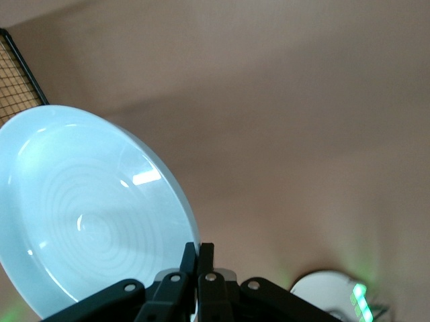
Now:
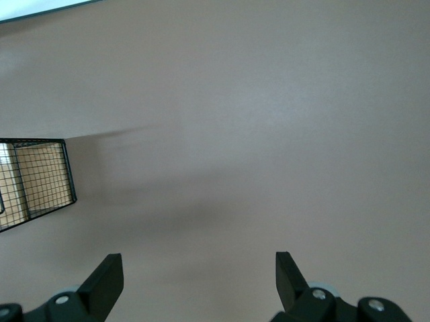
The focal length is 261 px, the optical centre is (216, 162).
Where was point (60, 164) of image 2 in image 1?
[15, 68]
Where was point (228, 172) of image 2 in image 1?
[262, 42]
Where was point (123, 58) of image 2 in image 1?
out of view
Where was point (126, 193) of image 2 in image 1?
[120, 98]
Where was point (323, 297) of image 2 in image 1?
on the gripper
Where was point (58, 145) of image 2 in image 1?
[1, 38]
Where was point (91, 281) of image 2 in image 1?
on the gripper
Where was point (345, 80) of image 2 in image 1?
out of view
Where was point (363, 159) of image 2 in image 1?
out of view
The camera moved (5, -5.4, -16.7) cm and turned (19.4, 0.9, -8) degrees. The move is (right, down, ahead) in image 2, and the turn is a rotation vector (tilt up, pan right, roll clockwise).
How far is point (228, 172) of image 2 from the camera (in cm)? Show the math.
Match in image 1: (262, 42)
Lens distortion: small
Corrected for the turn = (262, 42) rotated by (-19.4, -0.9, 8) degrees = (263, 144)
Parallax in x = 263 - 228 = 35 px
Pixels from centre = 263 - 216 = 47 px
Depth = (focal length * move right - pixels from centre * move ahead) / parallax = (261 * 5 - 47 * (-16.7)) / 35 = (1305 - (-784.9)) / 35 = 2089.9 / 35 = 59.7 cm
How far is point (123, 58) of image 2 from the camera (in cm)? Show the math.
Match in image 1: out of view, so can't triangulate
Estimated depth ≈ 59.6 cm
